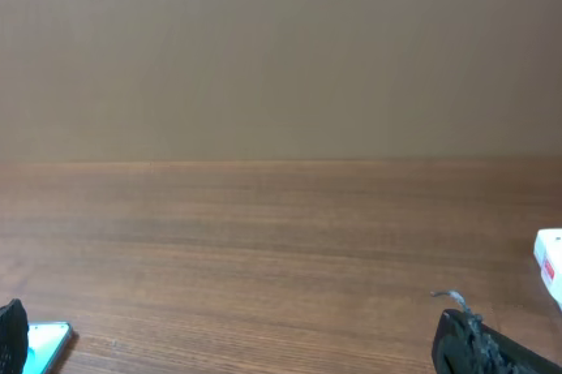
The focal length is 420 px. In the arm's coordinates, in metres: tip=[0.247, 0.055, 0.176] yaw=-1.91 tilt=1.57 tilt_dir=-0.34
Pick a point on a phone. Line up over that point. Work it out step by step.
Phone: pixel (48, 335)
Spot straight below the gripper: below the image
Error right in the image ~ -0.182 m
Error up in the image ~ 0.192 m
Image right, in the arm's axes = (cos(yaw), sin(yaw)) = (cos(-1.91), sin(-1.91)) = (-0.333, -0.943)
Image up, in the arm's axes = (-sin(yaw), cos(yaw)) = (0.943, -0.333)
Move = error right * image right + error up * image up = -0.182 * (-0.333, -0.943) + 0.192 * (0.943, -0.333) = (0.242, 0.108) m
New position = tip + move = (0.247, 0.055) + (0.242, 0.108) = (0.489, 0.163) m
Distance to move = sqrt(0.242**2 + 0.108**2) = 0.265 m
Lined up before the move (within 0.02 m)? 0.265 >= 0.02, so no
